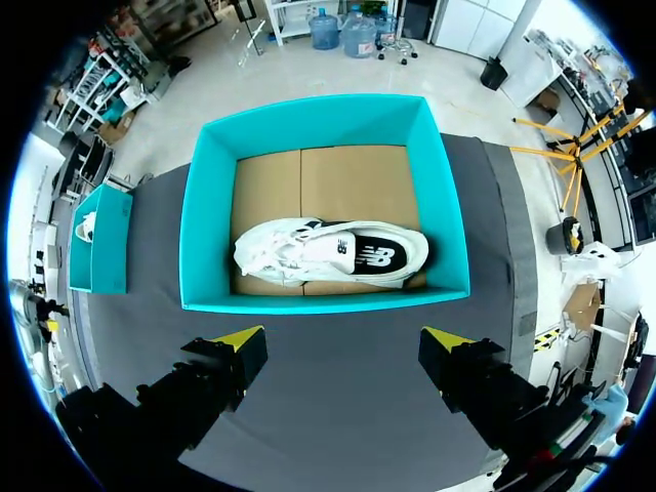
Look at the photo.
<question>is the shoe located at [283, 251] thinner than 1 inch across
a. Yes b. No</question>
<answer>b</answer>
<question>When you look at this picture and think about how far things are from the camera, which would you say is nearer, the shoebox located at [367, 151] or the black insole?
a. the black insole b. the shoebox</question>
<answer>a</answer>
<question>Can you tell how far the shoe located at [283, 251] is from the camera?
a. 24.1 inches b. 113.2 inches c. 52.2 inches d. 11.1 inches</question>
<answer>d</answer>
